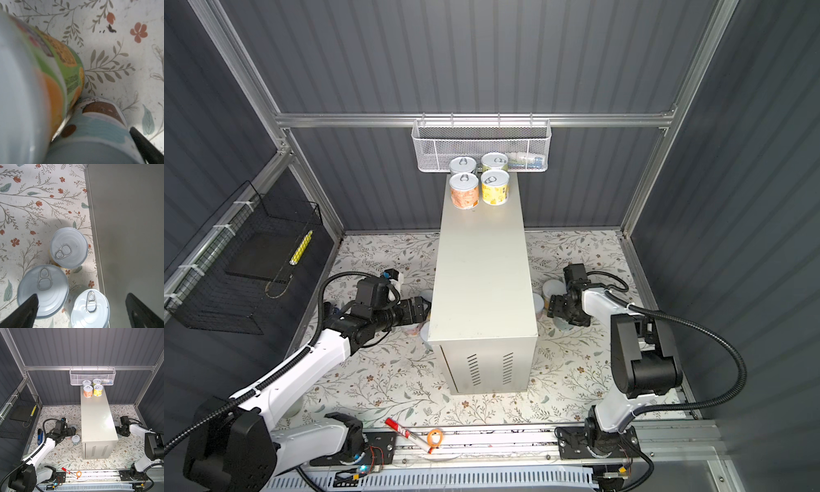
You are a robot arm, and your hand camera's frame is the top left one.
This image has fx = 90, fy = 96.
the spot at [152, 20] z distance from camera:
81 millimetres
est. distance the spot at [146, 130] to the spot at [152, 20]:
109 millimetres
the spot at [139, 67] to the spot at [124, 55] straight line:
20 millimetres
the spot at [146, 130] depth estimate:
100 millimetres
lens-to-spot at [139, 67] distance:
91 millimetres
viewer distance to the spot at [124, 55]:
92 millimetres
